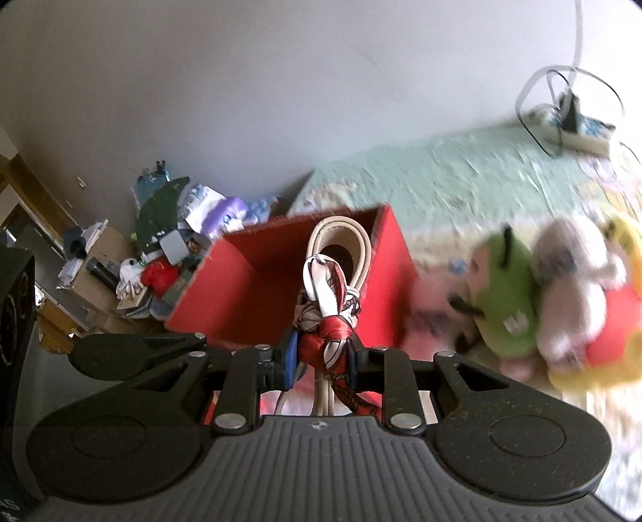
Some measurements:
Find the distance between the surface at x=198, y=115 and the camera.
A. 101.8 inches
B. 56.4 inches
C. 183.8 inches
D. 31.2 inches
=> D
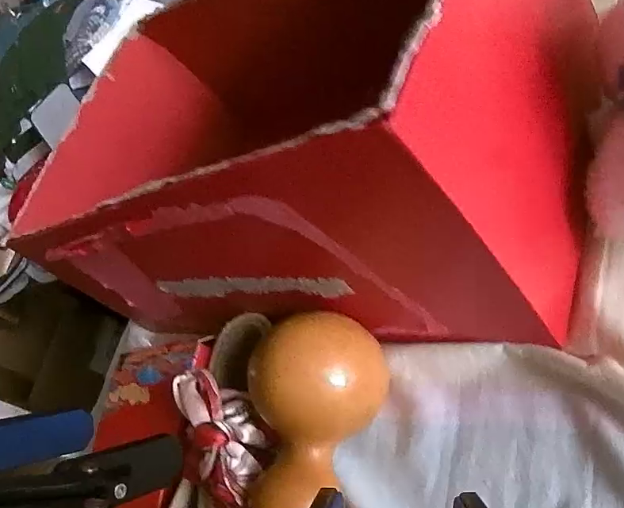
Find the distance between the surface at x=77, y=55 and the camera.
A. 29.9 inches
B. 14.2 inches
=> A
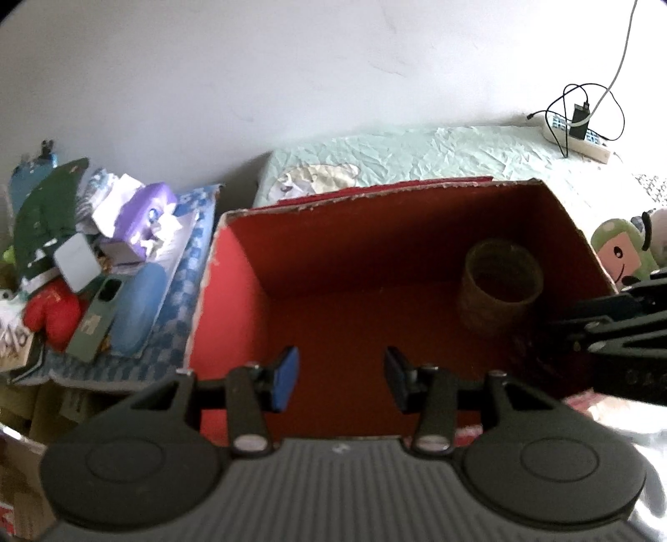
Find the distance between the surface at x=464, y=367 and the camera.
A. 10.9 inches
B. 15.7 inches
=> A
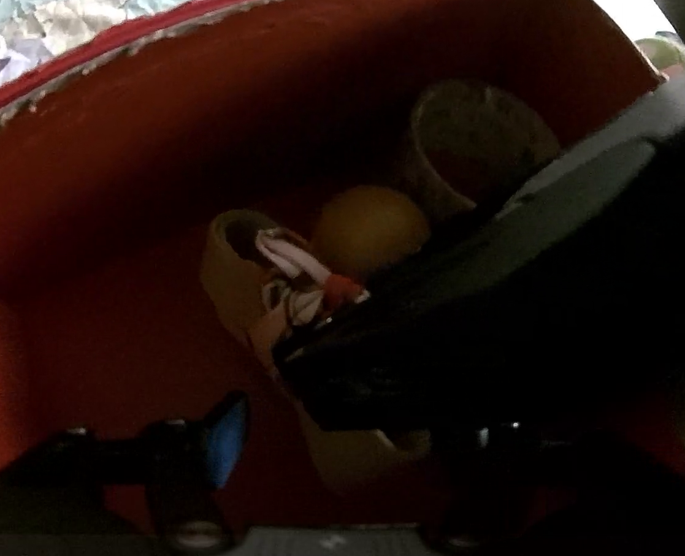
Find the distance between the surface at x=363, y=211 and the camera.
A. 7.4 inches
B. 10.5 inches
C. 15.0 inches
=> A
